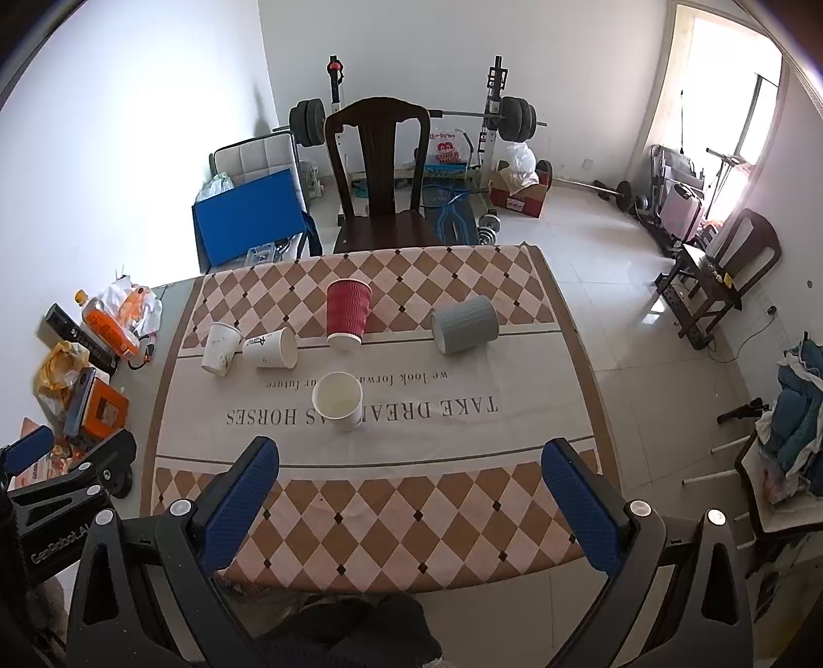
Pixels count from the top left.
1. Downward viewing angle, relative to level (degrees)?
55°
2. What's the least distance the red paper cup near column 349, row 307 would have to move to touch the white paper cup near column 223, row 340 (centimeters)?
19.2 centimeters
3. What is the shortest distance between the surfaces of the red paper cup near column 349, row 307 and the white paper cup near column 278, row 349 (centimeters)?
7.1 centimeters
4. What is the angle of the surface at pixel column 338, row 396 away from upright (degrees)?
60°
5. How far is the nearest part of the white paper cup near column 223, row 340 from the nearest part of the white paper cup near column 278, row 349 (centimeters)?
3.6 centimeters
